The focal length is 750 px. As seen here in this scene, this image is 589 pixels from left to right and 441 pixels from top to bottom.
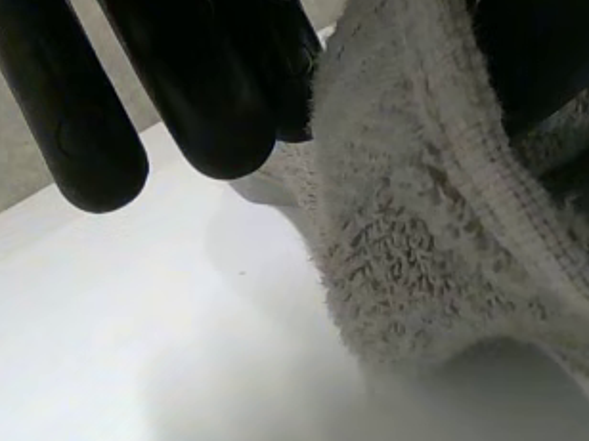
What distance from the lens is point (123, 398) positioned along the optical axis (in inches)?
10.63

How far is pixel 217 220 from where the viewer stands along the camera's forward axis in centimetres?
37.7

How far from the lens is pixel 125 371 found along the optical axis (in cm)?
28.6

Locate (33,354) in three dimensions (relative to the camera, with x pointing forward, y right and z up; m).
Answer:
(0.343, -0.117, -0.060)

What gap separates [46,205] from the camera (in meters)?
0.583

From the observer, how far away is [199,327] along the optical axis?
0.941ft

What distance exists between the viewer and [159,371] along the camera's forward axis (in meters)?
0.273

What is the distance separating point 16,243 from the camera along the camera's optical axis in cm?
52.4

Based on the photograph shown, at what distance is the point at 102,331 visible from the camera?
0.326 meters

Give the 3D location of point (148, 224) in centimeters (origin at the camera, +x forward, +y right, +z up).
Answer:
(42.2, -8.1, -0.2)

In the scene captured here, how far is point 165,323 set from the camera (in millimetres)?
304
